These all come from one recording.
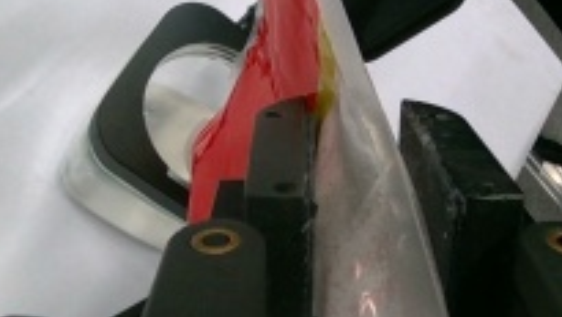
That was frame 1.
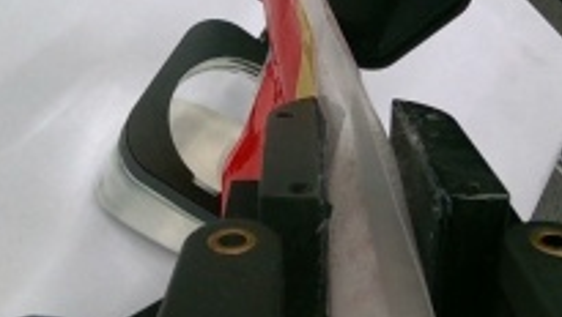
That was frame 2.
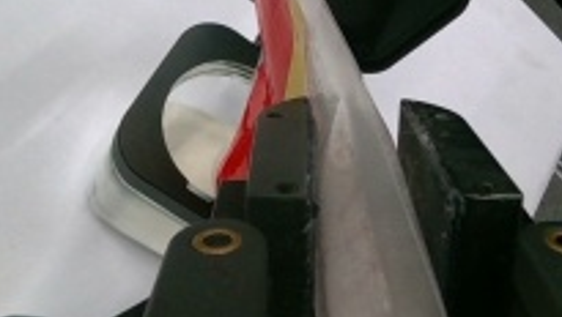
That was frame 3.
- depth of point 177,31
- Around 31.8 cm
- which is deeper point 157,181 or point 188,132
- Point 188,132
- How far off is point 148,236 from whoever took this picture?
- Around 26.4 cm
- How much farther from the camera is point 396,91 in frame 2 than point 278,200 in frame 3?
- 28.8 cm
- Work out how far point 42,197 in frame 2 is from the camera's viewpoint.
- Around 26.8 cm
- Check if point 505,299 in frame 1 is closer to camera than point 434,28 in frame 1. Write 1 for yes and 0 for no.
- 1
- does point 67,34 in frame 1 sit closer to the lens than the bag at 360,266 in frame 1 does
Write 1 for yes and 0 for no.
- 0
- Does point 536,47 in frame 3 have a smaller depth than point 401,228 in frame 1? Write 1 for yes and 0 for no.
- 0
